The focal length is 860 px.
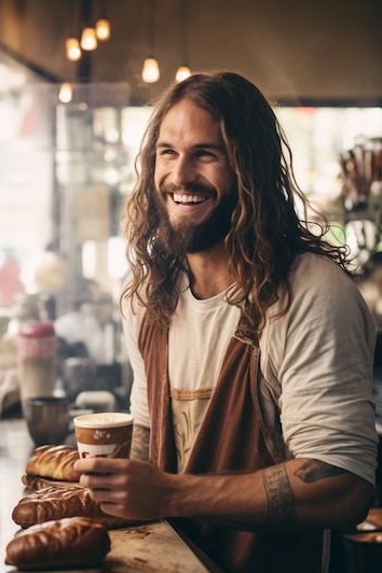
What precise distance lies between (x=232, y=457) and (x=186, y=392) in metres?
0.21

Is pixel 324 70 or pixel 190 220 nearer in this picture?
pixel 190 220

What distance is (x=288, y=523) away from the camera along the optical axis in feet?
5.34

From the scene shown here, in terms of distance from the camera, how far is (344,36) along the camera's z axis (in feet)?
21.3

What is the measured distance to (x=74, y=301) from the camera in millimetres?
5302

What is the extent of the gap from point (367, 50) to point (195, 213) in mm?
5002

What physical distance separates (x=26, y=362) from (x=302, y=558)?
5.54 feet

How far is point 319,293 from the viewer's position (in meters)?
1.76

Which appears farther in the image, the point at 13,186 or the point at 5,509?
the point at 13,186

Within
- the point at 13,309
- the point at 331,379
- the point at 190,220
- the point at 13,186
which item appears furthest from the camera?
the point at 13,186

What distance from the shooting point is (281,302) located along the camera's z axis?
5.91 feet

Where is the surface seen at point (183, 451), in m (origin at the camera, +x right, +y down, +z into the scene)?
(-0.02, 0.38, 1.96)

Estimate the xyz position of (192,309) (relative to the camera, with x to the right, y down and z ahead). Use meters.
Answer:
(0.00, 0.05, 2.02)

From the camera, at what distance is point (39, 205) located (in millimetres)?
5788

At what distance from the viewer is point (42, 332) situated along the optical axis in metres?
3.22

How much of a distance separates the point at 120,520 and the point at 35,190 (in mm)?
4309

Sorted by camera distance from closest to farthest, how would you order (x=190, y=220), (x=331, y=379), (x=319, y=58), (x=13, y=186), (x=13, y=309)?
1. (x=331, y=379)
2. (x=190, y=220)
3. (x=13, y=309)
4. (x=13, y=186)
5. (x=319, y=58)

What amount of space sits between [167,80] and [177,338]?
4485 millimetres

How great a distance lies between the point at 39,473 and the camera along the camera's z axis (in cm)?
203

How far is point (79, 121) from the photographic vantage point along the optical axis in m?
5.55

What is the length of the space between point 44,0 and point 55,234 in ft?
5.27

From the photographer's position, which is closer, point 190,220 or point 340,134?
point 190,220

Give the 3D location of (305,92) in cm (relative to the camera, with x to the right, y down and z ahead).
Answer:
(86, -145, 645)
